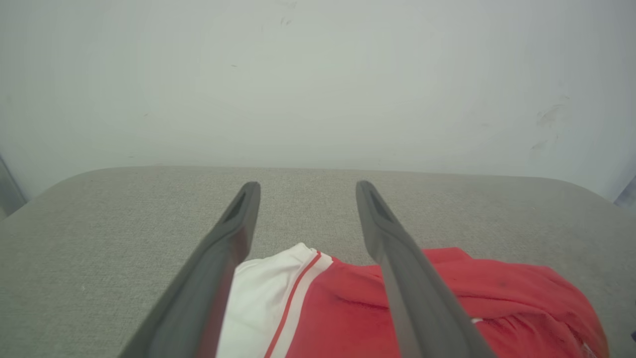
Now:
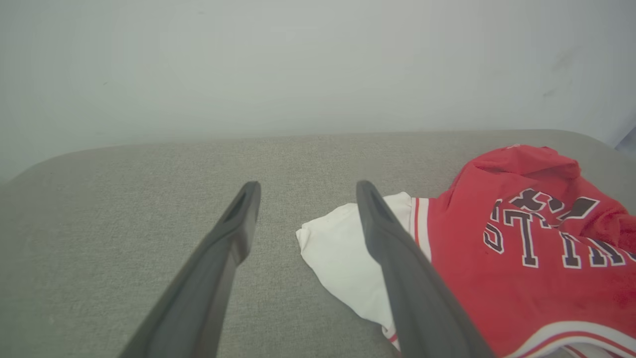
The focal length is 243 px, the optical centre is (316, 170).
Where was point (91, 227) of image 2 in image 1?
[124, 222]
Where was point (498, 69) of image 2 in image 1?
[485, 123]
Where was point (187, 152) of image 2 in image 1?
[208, 174]
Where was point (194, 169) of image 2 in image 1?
[214, 186]
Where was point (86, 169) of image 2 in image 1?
[122, 180]
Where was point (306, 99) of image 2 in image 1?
[314, 139]
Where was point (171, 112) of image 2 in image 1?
[197, 143]
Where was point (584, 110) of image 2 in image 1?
[573, 163]
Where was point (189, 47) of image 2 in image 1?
[221, 92]
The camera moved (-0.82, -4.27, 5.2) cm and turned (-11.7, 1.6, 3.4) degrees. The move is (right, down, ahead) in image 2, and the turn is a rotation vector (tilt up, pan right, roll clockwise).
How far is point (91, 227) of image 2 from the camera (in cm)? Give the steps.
In image 1: (124, 222)
Lens distortion: too large to triangulate
Depth: about 25.2 cm
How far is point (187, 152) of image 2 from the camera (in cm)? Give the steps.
In image 1: (208, 174)
Lens distortion: small
With the camera's turn undone = (208, 174) rotated by (11.7, -1.6, -3.4) degrees = (197, 130)
Parallax in y = 130 - 152 = -22 px
Pixels from centre = 130 - 170 = -40 px
Depth = (focal length * move down - pixels from centre * move ahead) / parallax = (243 * (-4.27) - (-40) * 5.2) / (-22) = (-1037.61 - (-208)) / (-22) = -829.61 / (-22) = 37.7 cm
